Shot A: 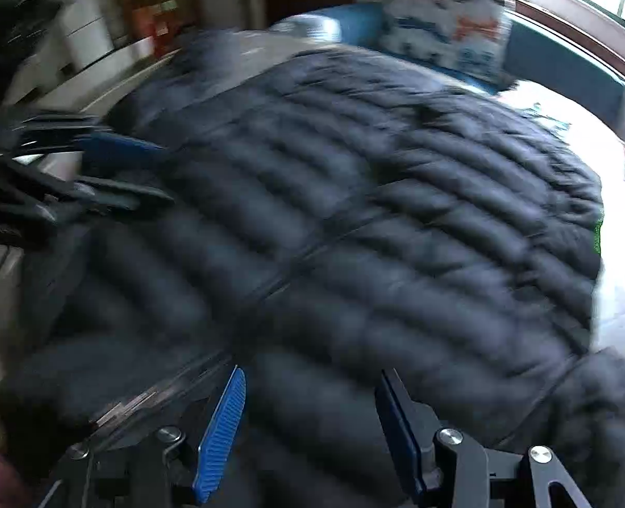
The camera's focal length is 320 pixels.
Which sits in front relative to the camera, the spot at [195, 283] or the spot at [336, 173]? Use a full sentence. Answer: Out of the spot at [195, 283] and the spot at [336, 173], closest to the camera is the spot at [195, 283].
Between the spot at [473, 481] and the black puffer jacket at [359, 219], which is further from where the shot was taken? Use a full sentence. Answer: Comparing how far the black puffer jacket at [359, 219] and the spot at [473, 481] are from the camera, the farther is the black puffer jacket at [359, 219].
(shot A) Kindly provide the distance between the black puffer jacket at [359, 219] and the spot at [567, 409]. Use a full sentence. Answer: In the real scene, the black puffer jacket at [359, 219] and the spot at [567, 409] are separated by 163 mm, point to point.
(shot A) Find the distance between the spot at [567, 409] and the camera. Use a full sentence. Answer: From where the picture was taken, the spot at [567, 409] is about 108 mm away.
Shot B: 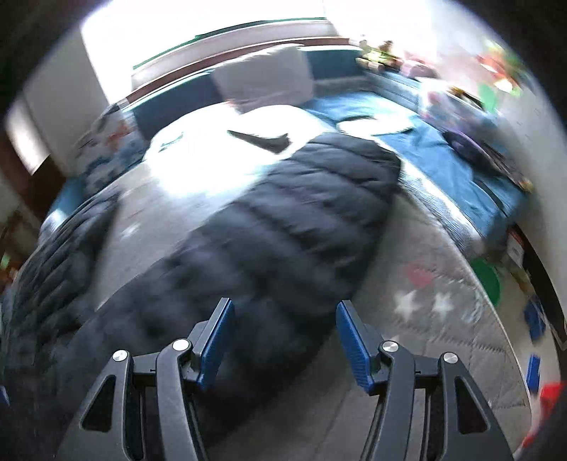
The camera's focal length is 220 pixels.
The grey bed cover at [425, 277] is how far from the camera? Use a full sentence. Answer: From the viewpoint of this photo, the grey bed cover at [425, 277] is 145 mm away.
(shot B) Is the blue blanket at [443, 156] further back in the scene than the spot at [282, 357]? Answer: yes
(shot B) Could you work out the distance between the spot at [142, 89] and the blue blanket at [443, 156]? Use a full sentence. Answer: The 3D distance between the spot at [142, 89] and the blue blanket at [443, 156] comes to 1845 mm.
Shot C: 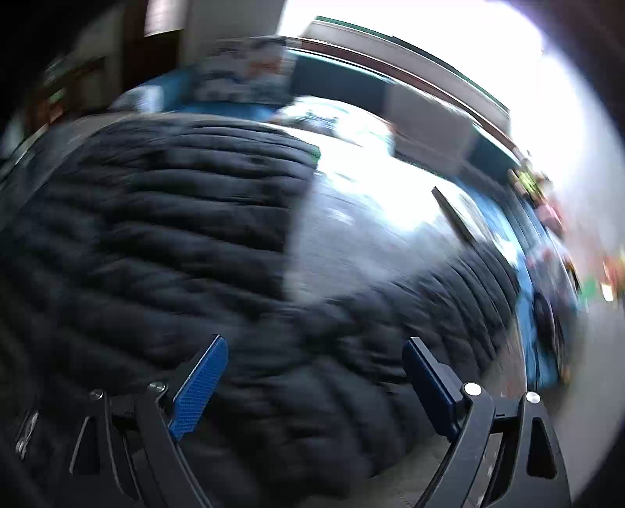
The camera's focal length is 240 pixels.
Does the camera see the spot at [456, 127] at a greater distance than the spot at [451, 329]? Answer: yes
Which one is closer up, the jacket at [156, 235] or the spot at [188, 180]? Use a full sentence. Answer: From the camera's viewpoint, the closer of the jacket at [156, 235] and the spot at [188, 180] is the jacket at [156, 235].
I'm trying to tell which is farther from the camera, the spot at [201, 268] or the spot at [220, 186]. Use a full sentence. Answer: For the spot at [201, 268] versus the spot at [220, 186], the deeper object is the spot at [220, 186].
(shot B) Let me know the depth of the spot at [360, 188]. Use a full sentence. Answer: The camera's distance to the spot at [360, 188] comes out to 180 mm.
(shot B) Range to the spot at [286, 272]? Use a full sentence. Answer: Looking through the camera, the spot at [286, 272] is about 141 mm away.
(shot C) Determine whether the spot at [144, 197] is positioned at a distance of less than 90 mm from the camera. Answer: no
